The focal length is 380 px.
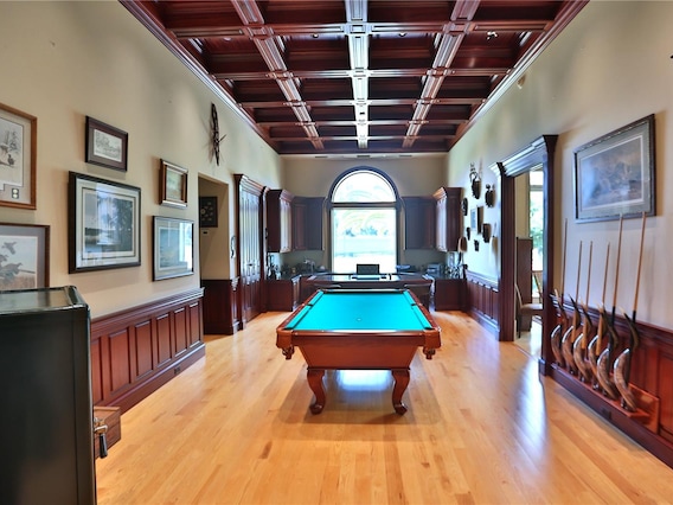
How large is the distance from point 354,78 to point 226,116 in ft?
6.98

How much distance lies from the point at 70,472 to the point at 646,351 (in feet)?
11.0

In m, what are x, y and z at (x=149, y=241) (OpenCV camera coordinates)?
(-1.84, -0.11, 3.83)

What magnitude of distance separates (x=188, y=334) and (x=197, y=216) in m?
1.49

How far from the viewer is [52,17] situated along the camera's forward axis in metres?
2.66

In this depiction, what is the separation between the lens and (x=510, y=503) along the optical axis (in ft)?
6.77

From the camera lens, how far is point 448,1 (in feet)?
11.8

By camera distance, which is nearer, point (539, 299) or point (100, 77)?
point (100, 77)

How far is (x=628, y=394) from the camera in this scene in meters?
2.67

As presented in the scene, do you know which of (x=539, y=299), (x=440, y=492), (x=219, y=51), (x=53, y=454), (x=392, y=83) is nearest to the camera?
(x=53, y=454)

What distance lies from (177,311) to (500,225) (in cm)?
448

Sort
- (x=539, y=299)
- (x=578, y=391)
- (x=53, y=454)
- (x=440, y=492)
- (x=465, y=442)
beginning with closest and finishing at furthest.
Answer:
(x=53, y=454) → (x=440, y=492) → (x=465, y=442) → (x=578, y=391) → (x=539, y=299)

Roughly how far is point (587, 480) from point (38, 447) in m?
2.75

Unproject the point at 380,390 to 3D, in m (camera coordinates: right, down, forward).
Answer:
(0.45, 1.38, 3.75)

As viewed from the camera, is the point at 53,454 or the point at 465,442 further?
the point at 465,442

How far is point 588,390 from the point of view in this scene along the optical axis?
10.5ft

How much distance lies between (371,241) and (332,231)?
1.05 m

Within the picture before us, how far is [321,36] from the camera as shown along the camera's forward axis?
14.5ft

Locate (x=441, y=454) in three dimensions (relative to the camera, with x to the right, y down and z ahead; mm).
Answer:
(723, 1389, 2562)

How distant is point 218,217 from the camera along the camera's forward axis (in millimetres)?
5948

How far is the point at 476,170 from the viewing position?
6.72 m

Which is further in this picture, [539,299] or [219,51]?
[539,299]

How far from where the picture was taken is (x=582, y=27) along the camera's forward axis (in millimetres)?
3397
